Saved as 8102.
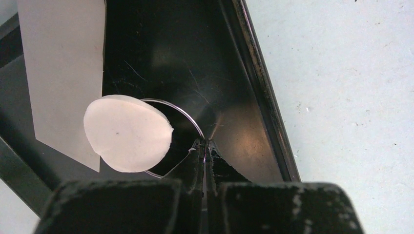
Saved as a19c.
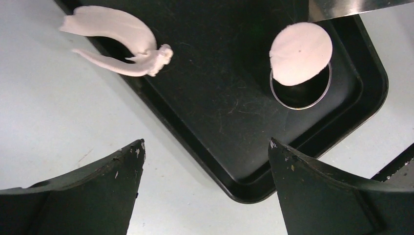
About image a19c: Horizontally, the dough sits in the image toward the right.
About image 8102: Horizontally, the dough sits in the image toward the left.
